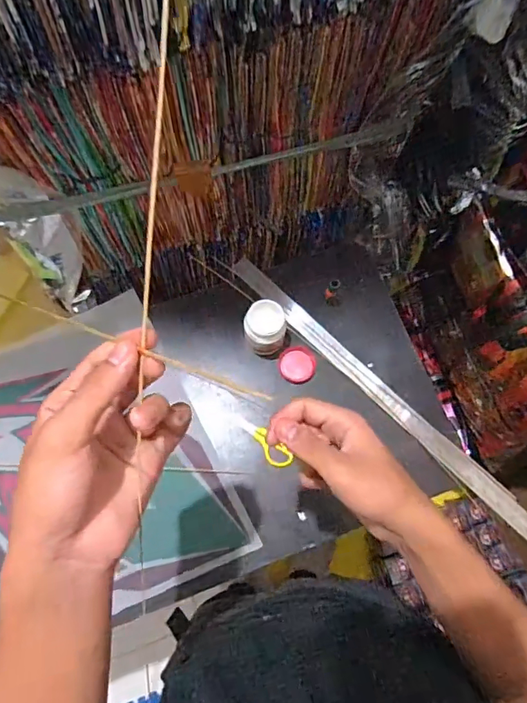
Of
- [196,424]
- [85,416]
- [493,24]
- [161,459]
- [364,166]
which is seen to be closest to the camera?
[85,416]

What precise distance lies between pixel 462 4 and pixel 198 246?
47.4 centimetres

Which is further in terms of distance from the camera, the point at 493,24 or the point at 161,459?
the point at 493,24

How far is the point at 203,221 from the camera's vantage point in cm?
73.0

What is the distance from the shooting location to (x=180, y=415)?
0.299 metres

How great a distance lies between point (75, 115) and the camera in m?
0.489

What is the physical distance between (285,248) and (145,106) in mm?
399

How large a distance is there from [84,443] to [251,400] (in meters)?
0.432

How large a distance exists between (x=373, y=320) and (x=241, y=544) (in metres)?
0.361

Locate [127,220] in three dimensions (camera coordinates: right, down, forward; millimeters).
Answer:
(-196, -188, 670)

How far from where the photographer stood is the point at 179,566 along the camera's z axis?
0.602m

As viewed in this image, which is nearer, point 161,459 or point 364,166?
point 161,459

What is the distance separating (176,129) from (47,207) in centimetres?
19.6

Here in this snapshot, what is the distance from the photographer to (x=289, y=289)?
0.706 m

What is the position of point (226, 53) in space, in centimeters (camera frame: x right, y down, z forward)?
(-3.8, -30.3, 47.4)

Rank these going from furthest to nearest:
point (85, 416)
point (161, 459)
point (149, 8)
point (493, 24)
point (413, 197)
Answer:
point (413, 197)
point (493, 24)
point (149, 8)
point (161, 459)
point (85, 416)

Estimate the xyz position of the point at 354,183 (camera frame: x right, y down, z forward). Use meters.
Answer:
(0.145, -0.268, 0.742)

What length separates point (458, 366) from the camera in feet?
3.061

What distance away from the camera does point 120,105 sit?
1.611 ft

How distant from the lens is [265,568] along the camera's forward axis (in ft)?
1.986

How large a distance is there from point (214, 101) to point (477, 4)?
0.302 m

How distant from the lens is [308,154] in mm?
670

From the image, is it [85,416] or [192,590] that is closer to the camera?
[85,416]
